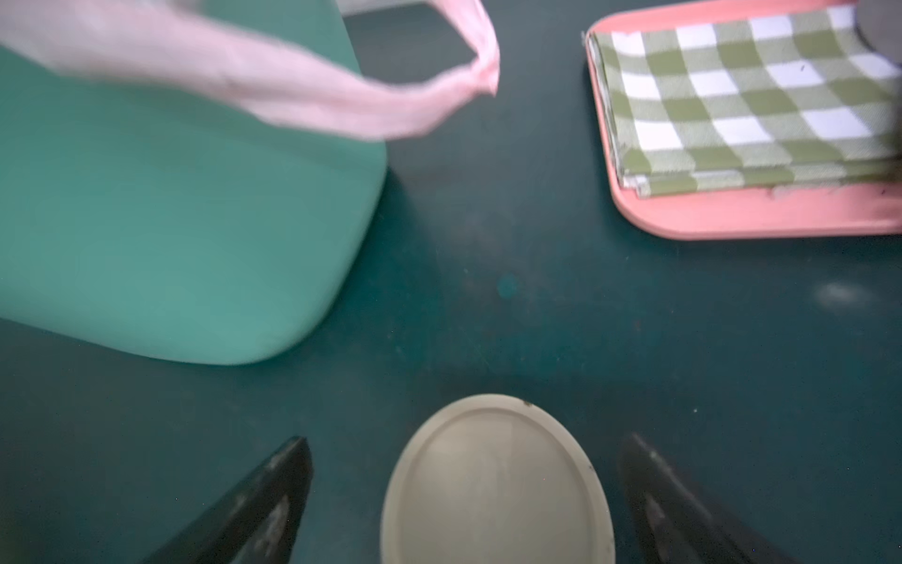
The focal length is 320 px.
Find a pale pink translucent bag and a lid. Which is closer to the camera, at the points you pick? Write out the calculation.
Pale pink translucent bag: pixel (155, 42), depth ≈ 7.4 cm
Lid: pixel (496, 494), depth ≈ 11.5 cm
Comparison: 7.4 < 11.5
Closer to the camera: pale pink translucent bag
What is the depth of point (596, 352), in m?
0.148
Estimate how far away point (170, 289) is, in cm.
12.3
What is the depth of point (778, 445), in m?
0.120
